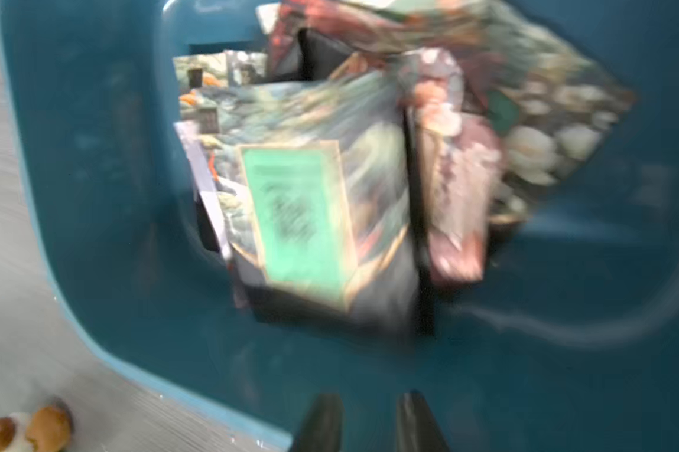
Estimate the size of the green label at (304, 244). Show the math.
True span ≈ 4.9 cm
Edge pixels: (288, 147), (313, 297)
Apparent span = √((313 - 288)² + (297 - 147)²) = 152 px
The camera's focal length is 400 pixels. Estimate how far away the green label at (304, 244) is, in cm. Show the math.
Distance from the camera = focal length · true span / apparent span = 400 · 4.9 / 152 = 12.9 cm
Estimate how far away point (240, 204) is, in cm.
13.5
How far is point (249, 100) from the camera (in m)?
0.126
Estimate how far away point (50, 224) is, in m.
0.169
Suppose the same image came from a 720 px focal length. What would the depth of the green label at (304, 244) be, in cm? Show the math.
Distance from the camera = focal length · true span / apparent span = 720 · 4.9 / 152 = 23.2 cm
